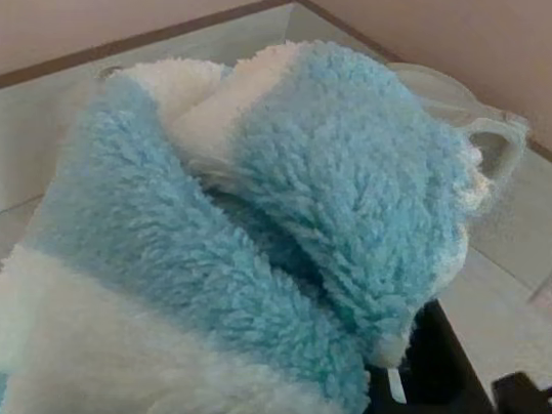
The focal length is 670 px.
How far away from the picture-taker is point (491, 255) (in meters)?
0.804

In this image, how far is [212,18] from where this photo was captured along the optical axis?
31.44 inches

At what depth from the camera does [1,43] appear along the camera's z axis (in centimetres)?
61.4

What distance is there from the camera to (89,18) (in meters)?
0.675

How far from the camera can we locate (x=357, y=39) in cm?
82.6

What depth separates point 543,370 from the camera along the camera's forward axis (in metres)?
0.702

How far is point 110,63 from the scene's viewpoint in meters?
0.694

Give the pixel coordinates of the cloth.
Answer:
[234,259]
